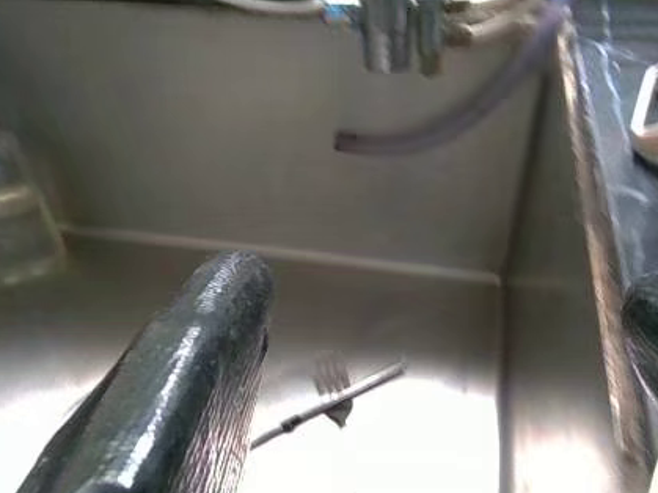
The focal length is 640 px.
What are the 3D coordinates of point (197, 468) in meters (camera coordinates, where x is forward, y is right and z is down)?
(0.064, -0.013, 0.023)

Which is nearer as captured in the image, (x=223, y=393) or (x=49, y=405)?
(x=223, y=393)

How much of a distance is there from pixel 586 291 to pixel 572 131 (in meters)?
0.10

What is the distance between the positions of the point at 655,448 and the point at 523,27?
29.9cm

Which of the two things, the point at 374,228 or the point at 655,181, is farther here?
the point at 374,228

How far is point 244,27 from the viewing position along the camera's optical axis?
1.433 feet

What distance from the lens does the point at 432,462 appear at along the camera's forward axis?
1.319ft

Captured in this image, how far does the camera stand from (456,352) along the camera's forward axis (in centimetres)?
46.9

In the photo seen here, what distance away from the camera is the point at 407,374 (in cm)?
45.8

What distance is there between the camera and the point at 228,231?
1.845 feet

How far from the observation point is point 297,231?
544 mm

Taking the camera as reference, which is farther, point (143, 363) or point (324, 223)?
point (324, 223)

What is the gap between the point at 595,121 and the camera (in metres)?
0.28

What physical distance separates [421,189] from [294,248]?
13.3 centimetres

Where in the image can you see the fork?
[339, 413]

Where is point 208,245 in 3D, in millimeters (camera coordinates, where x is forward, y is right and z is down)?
(574, -108, -1)

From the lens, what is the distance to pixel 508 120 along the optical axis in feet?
1.40

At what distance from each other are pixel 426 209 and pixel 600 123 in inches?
8.98
